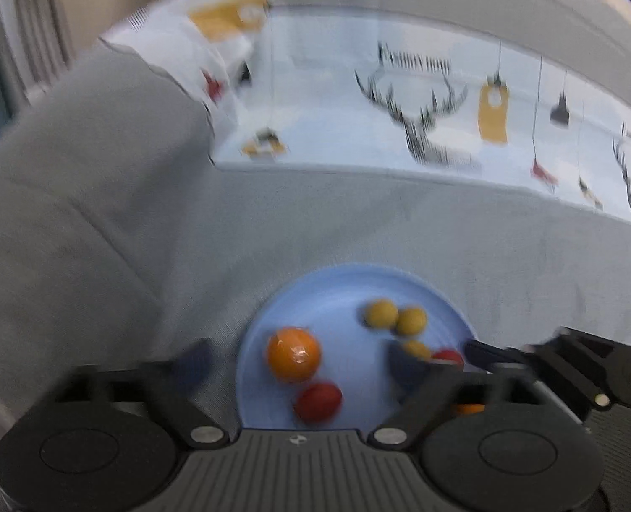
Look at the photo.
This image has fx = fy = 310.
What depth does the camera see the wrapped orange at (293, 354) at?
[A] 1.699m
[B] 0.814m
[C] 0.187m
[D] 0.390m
[C]
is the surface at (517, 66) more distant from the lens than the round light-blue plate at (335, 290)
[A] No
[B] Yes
[B]
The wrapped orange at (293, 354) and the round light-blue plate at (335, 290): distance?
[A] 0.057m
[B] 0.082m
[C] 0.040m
[B]
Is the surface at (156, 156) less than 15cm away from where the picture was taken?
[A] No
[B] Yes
[A]
